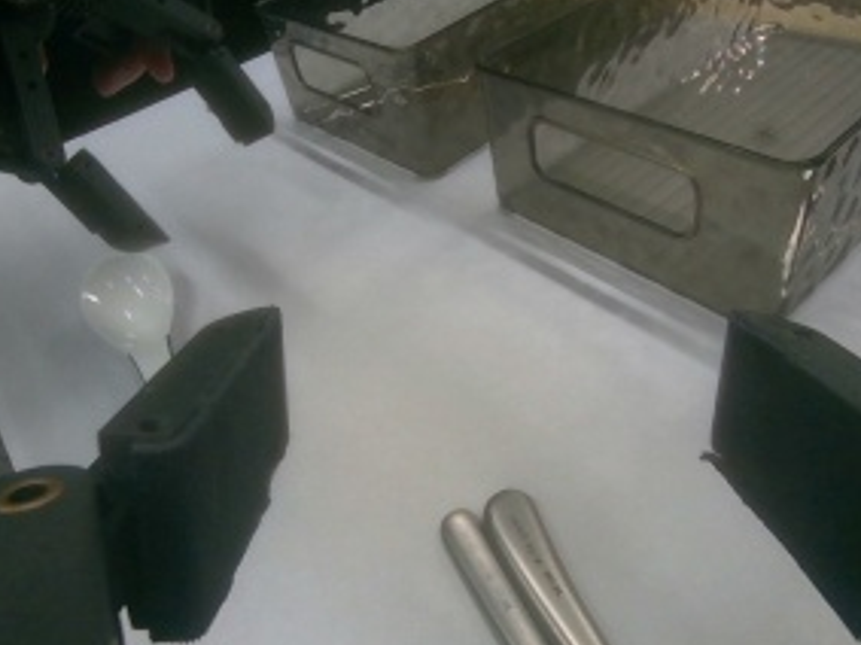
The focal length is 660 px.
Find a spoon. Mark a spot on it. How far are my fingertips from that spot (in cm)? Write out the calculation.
Where the fingertips would meet: at (492, 343), depth ≈ 11.2 cm
Spoon: at (126, 296), depth ≈ 31.6 cm
Ahead = object depth − fingertip depth = 31.6 − 11.2 = 20.4 cm
Right of the fingertips ≈ -15.9 cm
Down from the fingertips ≈ -1.0 cm
Total distance = √(ahead² + right² + down²) = √(20.4² + (-15.9)² + (-1.0)²) = 25.9 cm
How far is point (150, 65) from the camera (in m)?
0.28
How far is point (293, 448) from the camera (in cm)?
25.2
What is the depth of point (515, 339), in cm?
27.5
